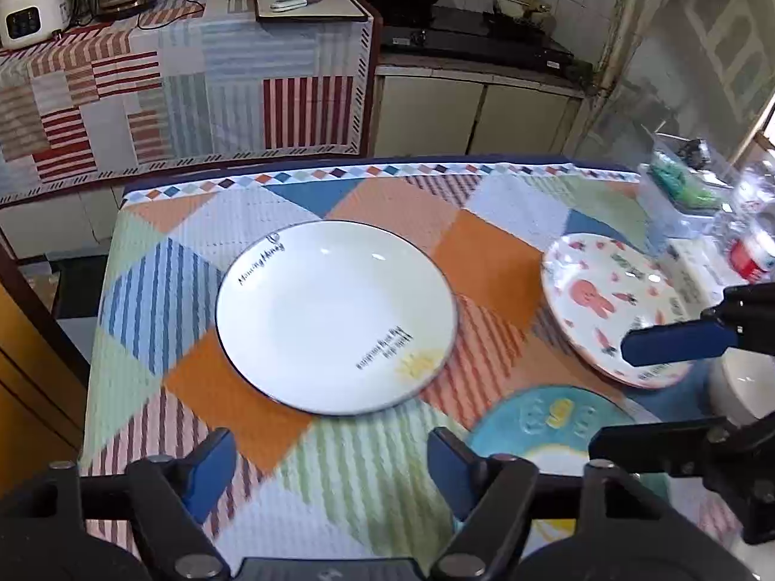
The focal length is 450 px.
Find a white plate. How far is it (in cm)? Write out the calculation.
Position in the image: (333, 316)
Edge pixels: (215, 317), (456, 317)
Apparent size = 456 - 215 = 241 px
Real size ≈ 19.9 cm
Distance from the camera = focal length · real size / apparent size = 450 · 19.9 / 241 = 37.2 cm
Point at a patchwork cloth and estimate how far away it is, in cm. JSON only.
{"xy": [199, 83], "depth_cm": 102.6}
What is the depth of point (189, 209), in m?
0.484
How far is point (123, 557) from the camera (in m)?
0.058
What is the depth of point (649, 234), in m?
0.505
